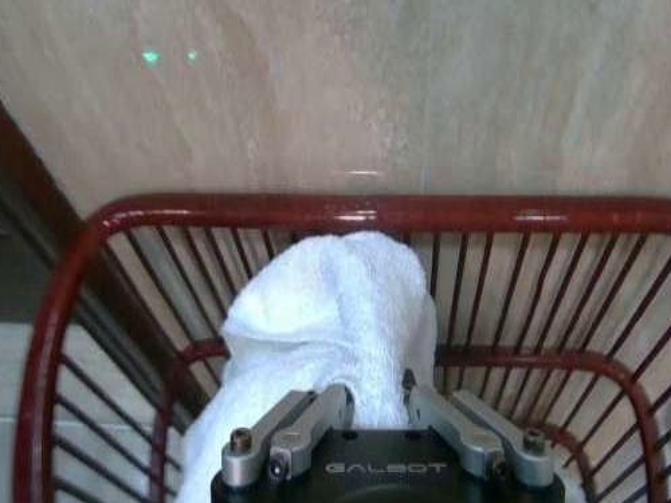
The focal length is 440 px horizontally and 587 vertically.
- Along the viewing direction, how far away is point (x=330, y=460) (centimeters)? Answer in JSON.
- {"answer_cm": 13.3}
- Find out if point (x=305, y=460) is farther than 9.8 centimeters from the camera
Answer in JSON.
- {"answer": true}
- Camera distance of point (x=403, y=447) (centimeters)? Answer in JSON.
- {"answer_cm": 13.7}
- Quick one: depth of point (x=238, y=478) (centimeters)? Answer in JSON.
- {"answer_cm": 12.2}
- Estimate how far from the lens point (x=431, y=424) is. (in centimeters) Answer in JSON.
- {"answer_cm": 15.0}
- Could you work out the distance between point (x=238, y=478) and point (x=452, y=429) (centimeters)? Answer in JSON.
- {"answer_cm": 6.6}
